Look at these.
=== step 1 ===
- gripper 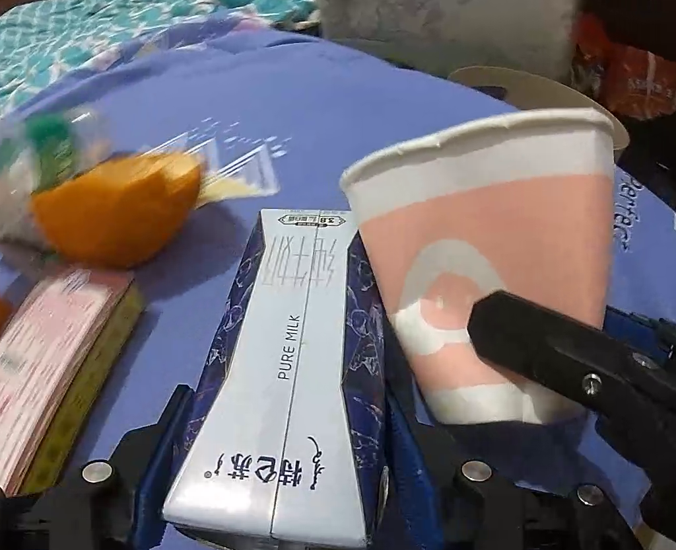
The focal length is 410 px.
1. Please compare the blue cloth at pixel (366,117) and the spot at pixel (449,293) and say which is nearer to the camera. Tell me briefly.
The spot at pixel (449,293) is nearer the lens.
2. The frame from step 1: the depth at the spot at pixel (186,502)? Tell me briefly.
The spot at pixel (186,502) sits about 7.1cm away.
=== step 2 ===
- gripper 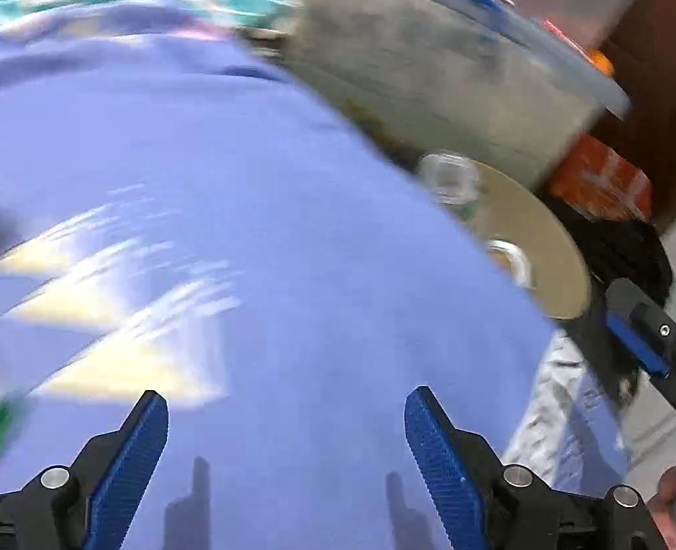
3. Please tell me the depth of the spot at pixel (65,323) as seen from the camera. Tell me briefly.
Looks like 15.8cm.
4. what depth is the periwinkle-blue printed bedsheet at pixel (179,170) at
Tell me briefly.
The camera is 24.9cm from the periwinkle-blue printed bedsheet at pixel (179,170).
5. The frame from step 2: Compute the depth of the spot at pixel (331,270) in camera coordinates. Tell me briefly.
I'd estimate 23.5cm.
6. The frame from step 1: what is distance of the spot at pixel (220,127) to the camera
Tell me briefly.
Depth: 31.0cm.
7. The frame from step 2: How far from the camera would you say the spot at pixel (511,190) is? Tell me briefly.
Close to 45.3cm.
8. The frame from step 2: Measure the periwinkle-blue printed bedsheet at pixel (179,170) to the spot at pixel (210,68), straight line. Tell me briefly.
The distance is about 16.4cm.
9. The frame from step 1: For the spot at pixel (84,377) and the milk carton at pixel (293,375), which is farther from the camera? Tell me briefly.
The spot at pixel (84,377), it's more distant.
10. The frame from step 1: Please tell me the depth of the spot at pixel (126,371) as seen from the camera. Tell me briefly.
It's about 15.8cm away.
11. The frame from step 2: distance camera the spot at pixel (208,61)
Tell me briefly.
Roughly 35.1cm from the viewpoint.
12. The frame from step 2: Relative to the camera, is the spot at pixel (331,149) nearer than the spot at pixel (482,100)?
Yes.
